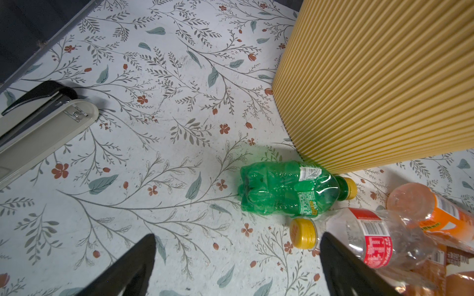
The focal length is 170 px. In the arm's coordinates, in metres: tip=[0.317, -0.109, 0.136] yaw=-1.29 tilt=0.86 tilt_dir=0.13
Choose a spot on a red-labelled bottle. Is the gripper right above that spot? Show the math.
Red-labelled bottle: pixel (372, 241)
Spot straight below the gripper: (218, 231)
Error right in the image ≈ 0.154 m
Error up in the image ≈ -0.008 m
Image right, in the arm's axes = (cos(yaw), sin(yaw)) = (cos(-1.29), sin(-1.29)) = (0.277, -0.961)
Image up, in the arm's axes = (-sin(yaw), cos(yaw)) = (0.961, 0.277)
Move = error right · image right + error up · image up = 0.154 · (0.277, -0.961) + (-0.008) · (0.961, 0.277) = (0.035, -0.150) m
New position = tip + move = (0.317, -0.109) + (0.035, -0.150) = (0.352, -0.259) m
Distance to move = √(0.035² + (-0.150)²) = 0.154 m
Lined up (within 0.02 m)? 0.154 ≥ 0.02, so no
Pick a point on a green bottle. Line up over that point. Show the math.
Green bottle: pixel (284, 189)
Spot straight below the gripper: (218, 231)
Error right in the image ≈ 0.073 m
Error up in the image ≈ 0.043 m
Image right, in the arm's axes = (cos(yaw), sin(yaw)) = (cos(-1.29), sin(-1.29)) = (0.277, -0.961)
Image up, in the arm's axes = (-sin(yaw), cos(yaw)) = (0.961, 0.277)
Move = error right · image right + error up · image up = 0.073 · (0.277, -0.961) + 0.043 · (0.961, 0.277) = (0.062, -0.058) m
New position = tip + move = (0.317, -0.109) + (0.062, -0.058) = (0.379, -0.167) m
Distance to move = √(0.062² + (-0.058)²) = 0.085 m
Lined up to begin with (within 0.02 m)? 0.085 ≥ 0.02, so no
